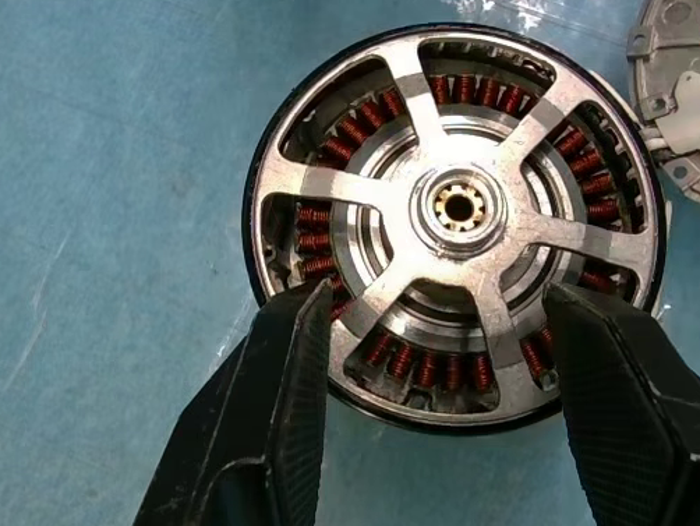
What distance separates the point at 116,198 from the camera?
0.544ft

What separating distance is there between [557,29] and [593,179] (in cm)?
7.4

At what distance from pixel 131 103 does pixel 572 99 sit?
0.129 metres

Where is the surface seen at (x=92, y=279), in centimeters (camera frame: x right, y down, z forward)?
(-7.4, 0.5, 16.2)

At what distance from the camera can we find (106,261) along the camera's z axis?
0.162 meters

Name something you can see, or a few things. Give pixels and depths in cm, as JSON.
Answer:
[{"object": "spoked rotor", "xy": [460, 212], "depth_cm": 11.9}]

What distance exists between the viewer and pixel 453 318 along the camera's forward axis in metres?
0.122

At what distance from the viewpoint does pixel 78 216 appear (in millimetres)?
165

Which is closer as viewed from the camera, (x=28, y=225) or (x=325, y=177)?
(x=325, y=177)

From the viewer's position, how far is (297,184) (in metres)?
0.121

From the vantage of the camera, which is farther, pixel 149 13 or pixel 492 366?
pixel 149 13

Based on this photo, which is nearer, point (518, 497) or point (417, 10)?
point (518, 497)

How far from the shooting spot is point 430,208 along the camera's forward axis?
0.118 metres

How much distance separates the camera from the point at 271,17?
17.5 centimetres

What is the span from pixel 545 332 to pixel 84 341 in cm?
12.4

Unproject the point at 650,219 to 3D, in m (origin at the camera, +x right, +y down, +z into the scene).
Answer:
(0.064, -0.009, 0.115)

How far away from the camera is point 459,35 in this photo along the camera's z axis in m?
0.121

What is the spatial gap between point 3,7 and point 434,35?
147 mm
